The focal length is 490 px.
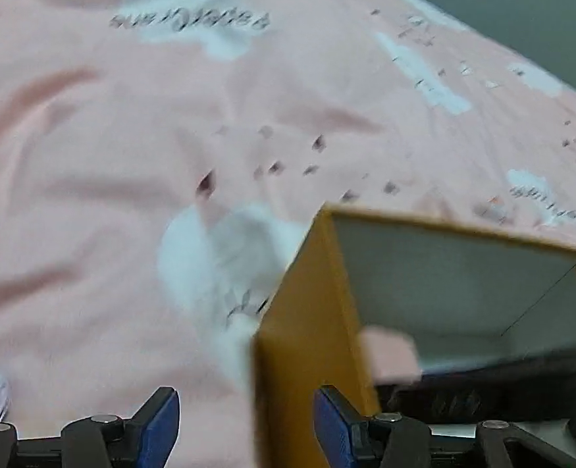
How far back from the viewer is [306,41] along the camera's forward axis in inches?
20.35

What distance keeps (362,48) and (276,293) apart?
38.0 centimetres

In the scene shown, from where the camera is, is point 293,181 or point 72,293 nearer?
point 72,293

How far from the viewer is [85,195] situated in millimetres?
265

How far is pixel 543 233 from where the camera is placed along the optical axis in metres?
0.58

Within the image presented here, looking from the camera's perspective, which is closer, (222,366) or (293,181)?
(222,366)

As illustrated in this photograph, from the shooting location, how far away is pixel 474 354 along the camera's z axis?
0.36 meters

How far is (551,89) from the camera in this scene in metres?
1.03

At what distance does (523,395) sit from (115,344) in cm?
18.7

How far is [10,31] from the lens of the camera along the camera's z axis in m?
0.37

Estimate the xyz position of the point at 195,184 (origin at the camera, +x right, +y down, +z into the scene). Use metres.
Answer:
(-0.057, -0.031, 0.300)

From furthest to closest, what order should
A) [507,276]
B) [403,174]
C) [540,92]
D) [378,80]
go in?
[540,92]
[378,80]
[403,174]
[507,276]

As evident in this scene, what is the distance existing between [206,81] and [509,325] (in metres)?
0.35

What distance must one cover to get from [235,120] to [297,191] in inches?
5.09

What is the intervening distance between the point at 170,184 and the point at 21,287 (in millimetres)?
106

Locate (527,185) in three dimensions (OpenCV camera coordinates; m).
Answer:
(0.346, -0.075, 0.649)

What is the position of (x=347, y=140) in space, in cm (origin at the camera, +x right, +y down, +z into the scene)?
(5.9, -9.2, 47.6)

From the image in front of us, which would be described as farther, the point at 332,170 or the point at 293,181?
the point at 332,170

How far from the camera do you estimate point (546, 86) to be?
1037mm

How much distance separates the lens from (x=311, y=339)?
22.5 centimetres

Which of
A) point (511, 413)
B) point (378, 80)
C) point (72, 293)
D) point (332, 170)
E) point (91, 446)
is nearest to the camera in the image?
point (91, 446)

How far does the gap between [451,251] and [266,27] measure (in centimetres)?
35.3

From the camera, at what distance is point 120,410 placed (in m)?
0.21
